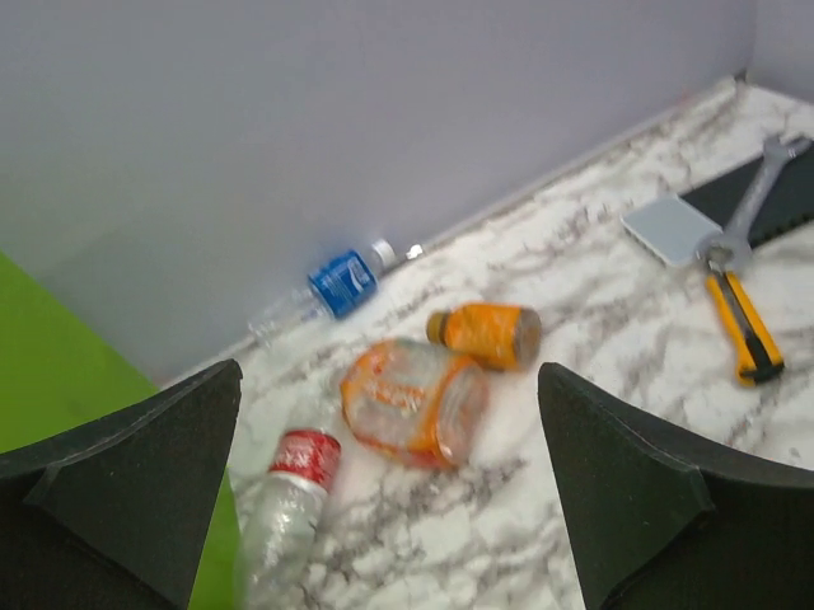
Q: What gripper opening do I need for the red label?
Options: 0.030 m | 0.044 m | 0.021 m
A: 0.044 m
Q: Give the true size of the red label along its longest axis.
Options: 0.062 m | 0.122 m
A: 0.062 m
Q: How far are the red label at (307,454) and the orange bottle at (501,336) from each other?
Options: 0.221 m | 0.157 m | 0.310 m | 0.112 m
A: 0.221 m
